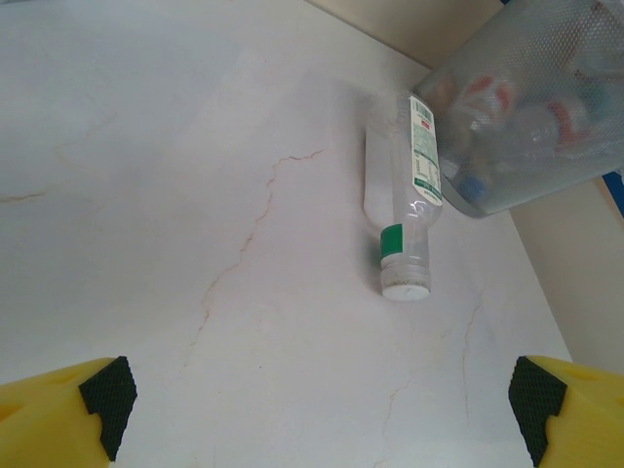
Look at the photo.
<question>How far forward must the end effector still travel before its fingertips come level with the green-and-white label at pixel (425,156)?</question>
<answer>~0.275 m.</answer>
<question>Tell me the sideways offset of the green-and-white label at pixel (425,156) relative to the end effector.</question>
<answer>Right by 0.099 m.</answer>
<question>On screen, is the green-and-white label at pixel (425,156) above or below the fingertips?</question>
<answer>Above.</answer>
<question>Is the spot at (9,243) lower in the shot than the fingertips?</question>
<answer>No.</answer>
